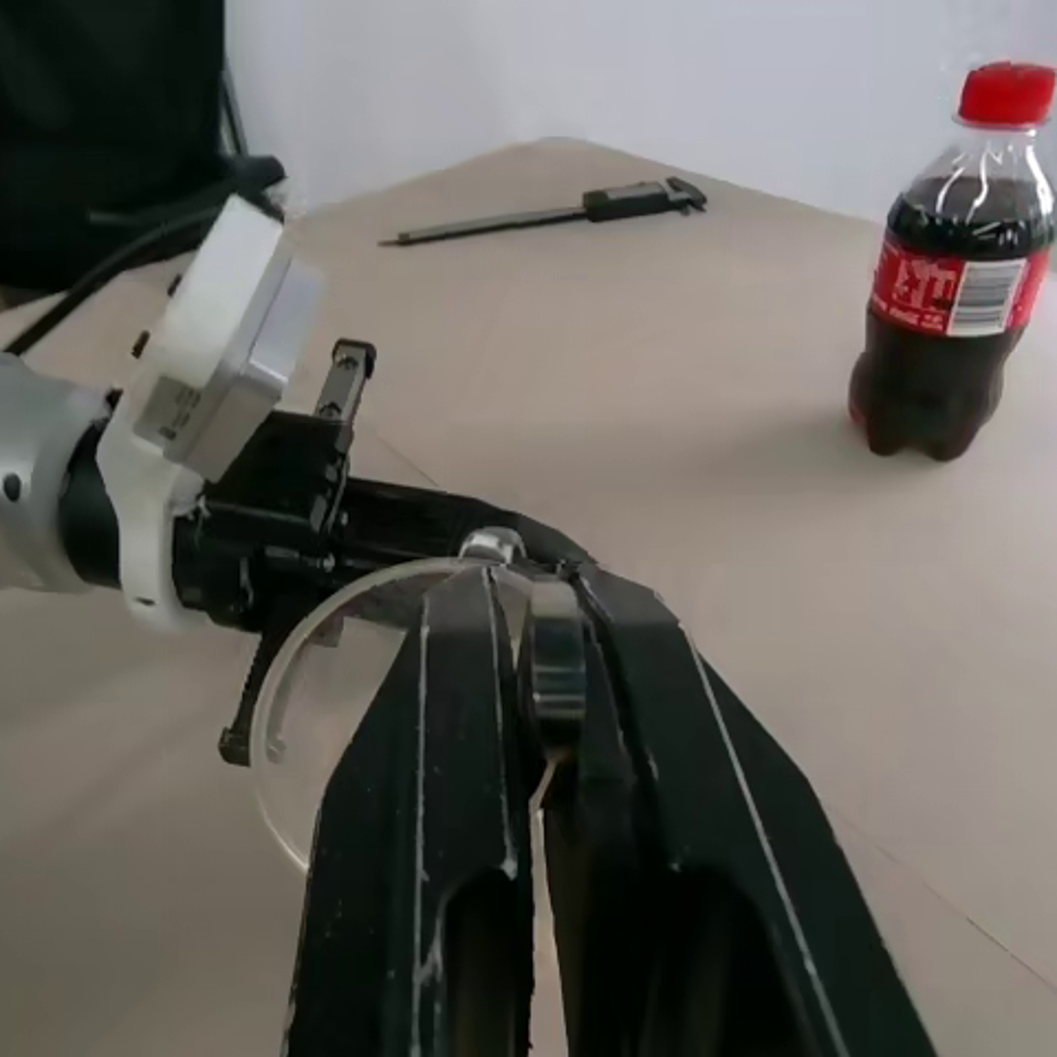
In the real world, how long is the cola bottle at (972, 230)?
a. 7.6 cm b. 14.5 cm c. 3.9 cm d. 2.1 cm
b
